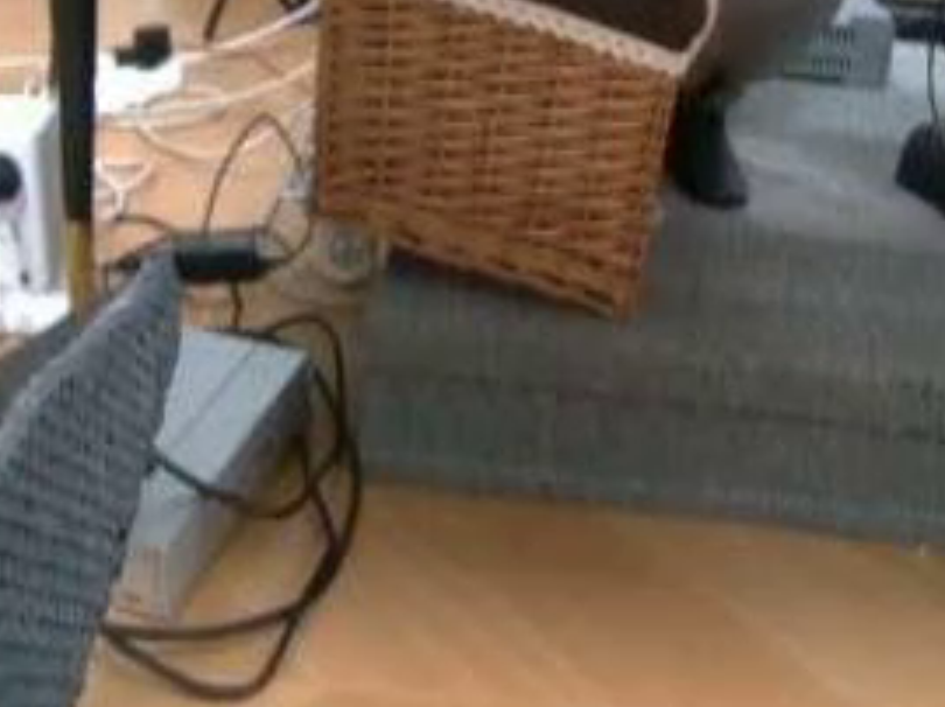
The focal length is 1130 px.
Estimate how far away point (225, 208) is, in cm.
135.2
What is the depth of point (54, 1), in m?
0.965
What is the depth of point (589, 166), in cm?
92.6
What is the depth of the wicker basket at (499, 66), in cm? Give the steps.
Actual span: about 28.6 cm
Edges: (319, 20), (668, 110)
Span in pixels = sqrt((668 - 319)^2 + (110 - 20)^2) = 360 px
Distance = focal length * actual span / span in pixels = 1130 * 28.6 / 360 = 89.8 cm
